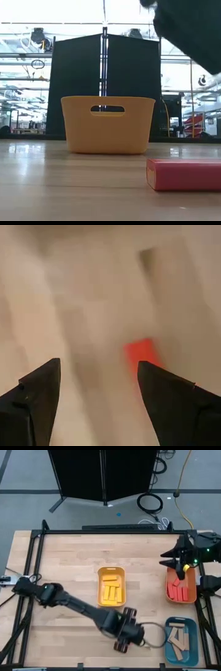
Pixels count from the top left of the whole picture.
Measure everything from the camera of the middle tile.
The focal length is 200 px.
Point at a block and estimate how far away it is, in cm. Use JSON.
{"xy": [142, 353], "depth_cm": 18.8}
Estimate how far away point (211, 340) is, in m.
0.18
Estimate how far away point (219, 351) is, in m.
0.18
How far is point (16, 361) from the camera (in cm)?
20.2
